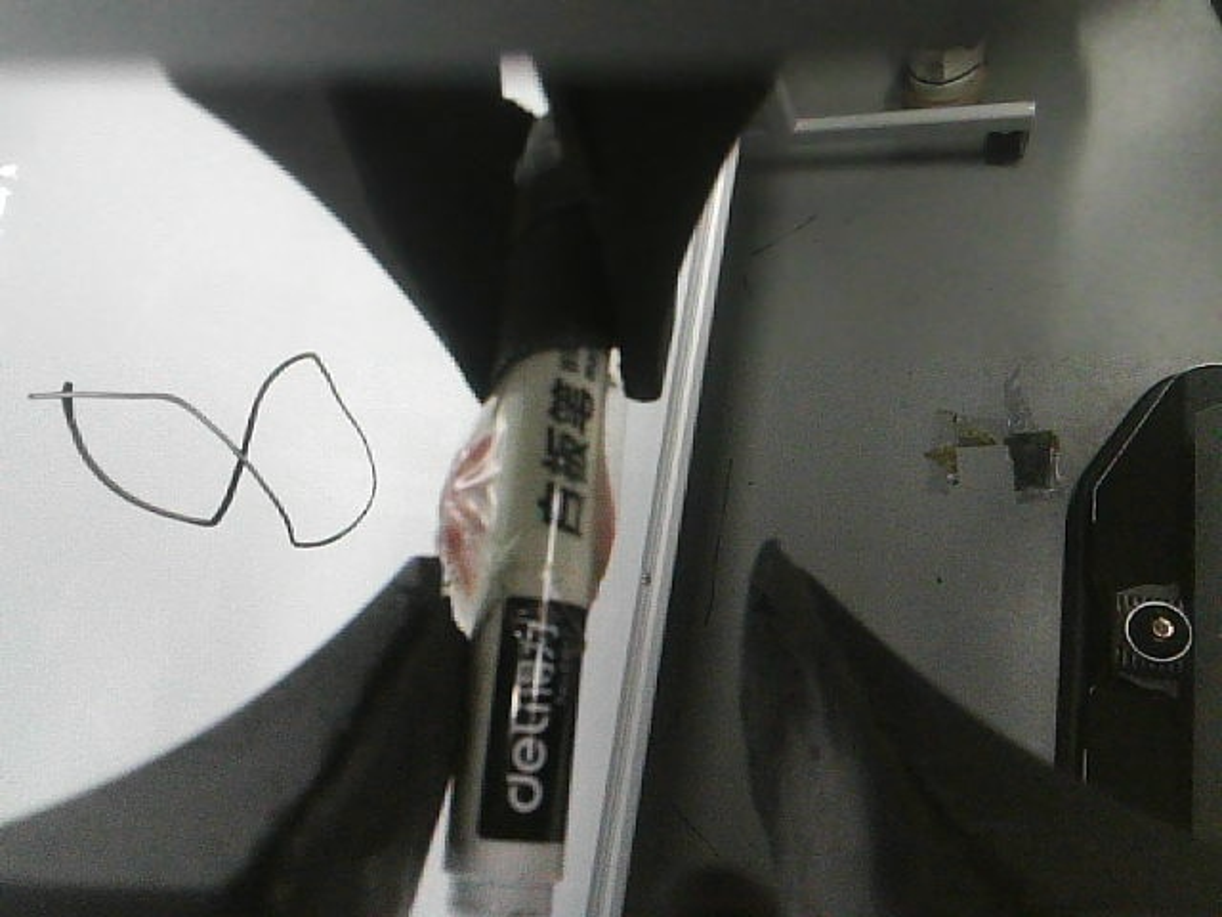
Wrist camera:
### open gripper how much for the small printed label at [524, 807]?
0.010 meters

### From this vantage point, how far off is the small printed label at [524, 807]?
0.115 meters

